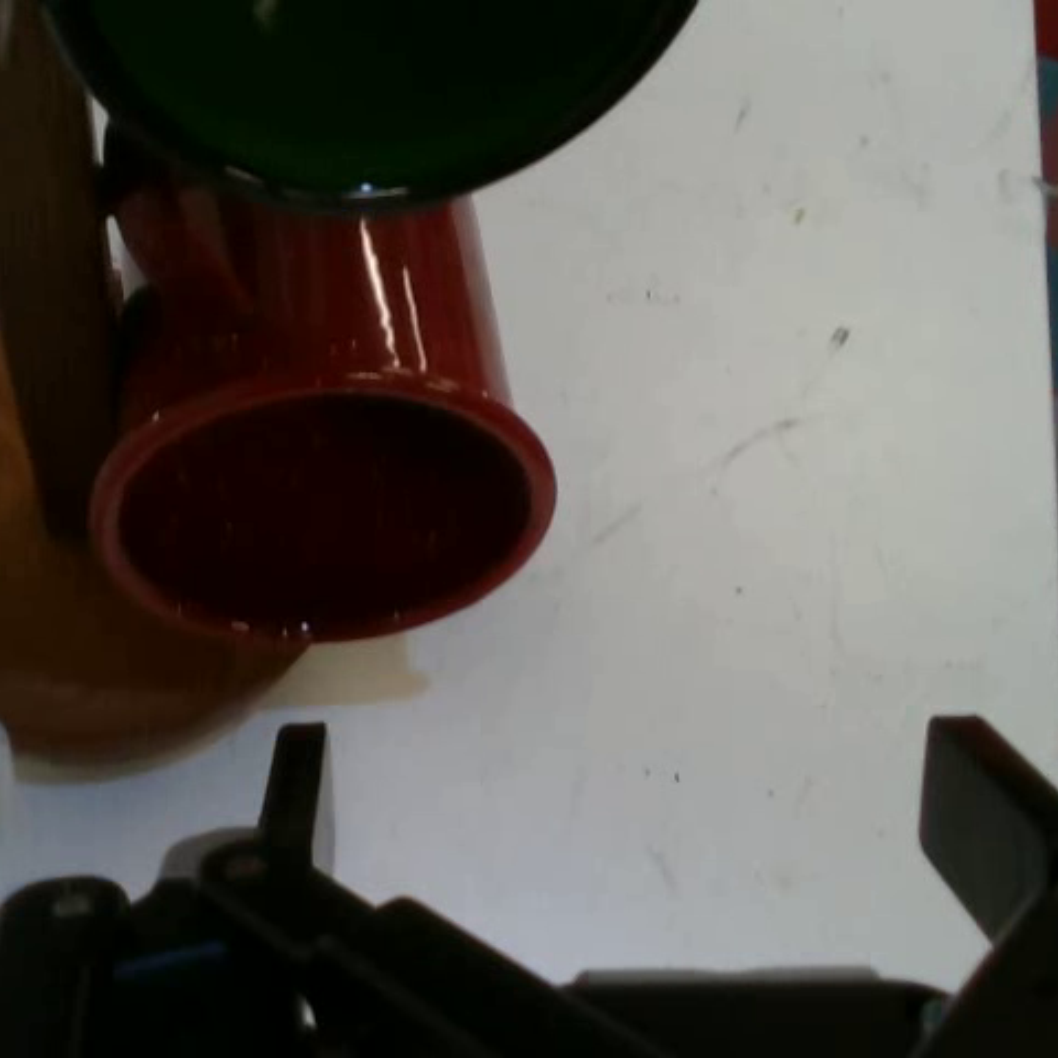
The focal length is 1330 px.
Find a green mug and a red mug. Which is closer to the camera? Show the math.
Green mug: pixel (329, 104), depth ~ 19.2 cm
Red mug: pixel (325, 472), depth ~ 34.2 cm
Depths: 19.2 < 34.2
Closer: green mug
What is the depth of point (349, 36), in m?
0.188
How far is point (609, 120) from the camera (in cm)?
46.5
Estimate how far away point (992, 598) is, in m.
0.392
